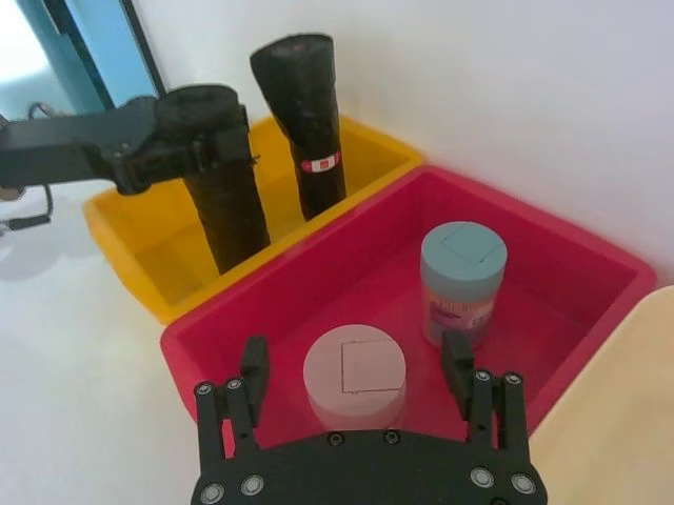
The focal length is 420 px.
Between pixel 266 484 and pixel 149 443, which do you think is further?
pixel 149 443

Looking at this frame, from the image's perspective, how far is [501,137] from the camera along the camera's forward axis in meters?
0.289

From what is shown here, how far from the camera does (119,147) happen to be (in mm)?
215

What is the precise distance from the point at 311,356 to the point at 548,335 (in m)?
0.177

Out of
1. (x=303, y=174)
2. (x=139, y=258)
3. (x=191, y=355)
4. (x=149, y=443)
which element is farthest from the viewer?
(x=139, y=258)

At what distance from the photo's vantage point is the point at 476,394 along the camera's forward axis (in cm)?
14.3

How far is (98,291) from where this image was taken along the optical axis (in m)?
0.362

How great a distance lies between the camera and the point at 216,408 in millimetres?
142

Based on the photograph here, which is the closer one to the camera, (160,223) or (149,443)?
(149,443)

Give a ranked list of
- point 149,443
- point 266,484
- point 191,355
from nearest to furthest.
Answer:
point 266,484 < point 191,355 < point 149,443

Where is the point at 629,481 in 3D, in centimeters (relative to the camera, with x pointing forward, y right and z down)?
(22.1, 15.6, 12.3)

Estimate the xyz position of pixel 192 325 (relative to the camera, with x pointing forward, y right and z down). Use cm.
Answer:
(24.0, -8.5, 4.2)

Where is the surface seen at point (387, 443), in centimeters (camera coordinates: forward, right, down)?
(11.0, 1.3, 5.1)

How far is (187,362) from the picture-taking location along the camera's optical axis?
0.731 ft

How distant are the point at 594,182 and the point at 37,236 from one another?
503 millimetres

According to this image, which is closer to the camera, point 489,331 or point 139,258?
point 489,331

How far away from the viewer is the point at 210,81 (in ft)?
1.987

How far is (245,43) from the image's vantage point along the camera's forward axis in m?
0.477

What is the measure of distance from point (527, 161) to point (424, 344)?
0.476ft

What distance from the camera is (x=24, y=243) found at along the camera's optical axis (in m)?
0.420

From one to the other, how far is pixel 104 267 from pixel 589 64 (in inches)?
15.92

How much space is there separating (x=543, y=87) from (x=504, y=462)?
22.7 centimetres

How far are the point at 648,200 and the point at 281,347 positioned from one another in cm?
25.0
